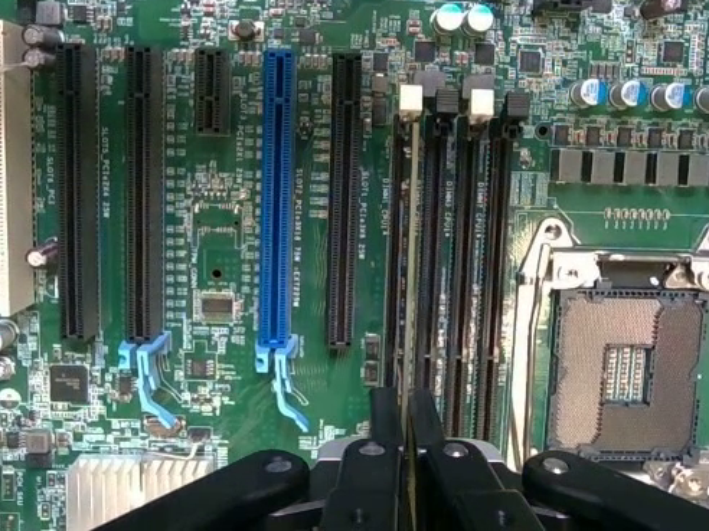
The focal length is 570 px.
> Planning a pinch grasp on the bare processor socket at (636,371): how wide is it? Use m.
0.049 meters or so.
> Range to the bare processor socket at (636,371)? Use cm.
I'd estimate 19.0 centimeters.
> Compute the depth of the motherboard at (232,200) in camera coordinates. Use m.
0.182 meters.
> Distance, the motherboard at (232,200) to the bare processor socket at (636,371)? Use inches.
It comes to 5.8 inches.
